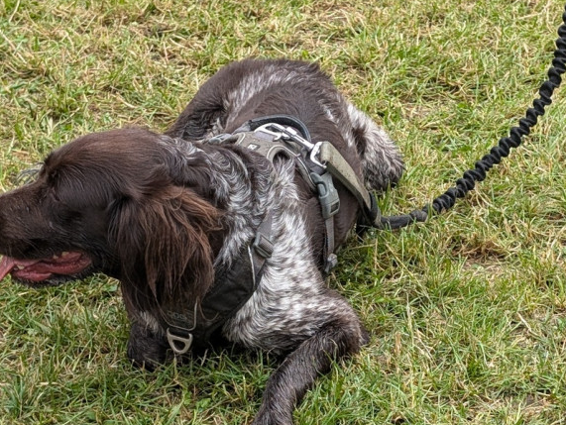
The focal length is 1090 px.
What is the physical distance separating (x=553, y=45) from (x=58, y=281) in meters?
3.03

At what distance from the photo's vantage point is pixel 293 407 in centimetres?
343

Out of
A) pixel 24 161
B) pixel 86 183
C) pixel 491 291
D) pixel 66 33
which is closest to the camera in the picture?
pixel 86 183

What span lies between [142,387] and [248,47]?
7.71ft

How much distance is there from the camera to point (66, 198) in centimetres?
329

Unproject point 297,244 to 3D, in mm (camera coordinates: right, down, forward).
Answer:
(52, 110, 3785)

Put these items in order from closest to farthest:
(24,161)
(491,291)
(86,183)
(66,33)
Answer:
(86,183), (491,291), (24,161), (66,33)

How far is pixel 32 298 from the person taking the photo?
3973 mm

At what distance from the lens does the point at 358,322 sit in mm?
3770

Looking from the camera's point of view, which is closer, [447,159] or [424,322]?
[424,322]

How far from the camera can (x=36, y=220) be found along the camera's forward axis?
3.32 meters

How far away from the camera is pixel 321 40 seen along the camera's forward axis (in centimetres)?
556

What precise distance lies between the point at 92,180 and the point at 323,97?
55.0 inches

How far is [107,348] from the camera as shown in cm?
377

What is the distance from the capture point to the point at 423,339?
3.76 m

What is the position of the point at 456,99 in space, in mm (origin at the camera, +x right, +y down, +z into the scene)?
(818, -533, 5150)

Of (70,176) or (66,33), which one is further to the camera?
(66,33)

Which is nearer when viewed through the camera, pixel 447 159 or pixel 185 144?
pixel 185 144

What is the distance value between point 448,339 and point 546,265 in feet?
1.88

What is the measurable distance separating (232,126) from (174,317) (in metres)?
1.00

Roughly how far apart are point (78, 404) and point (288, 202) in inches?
38.1

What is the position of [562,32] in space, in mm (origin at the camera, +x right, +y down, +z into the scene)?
(1108, -716, 4313)

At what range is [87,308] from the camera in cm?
394
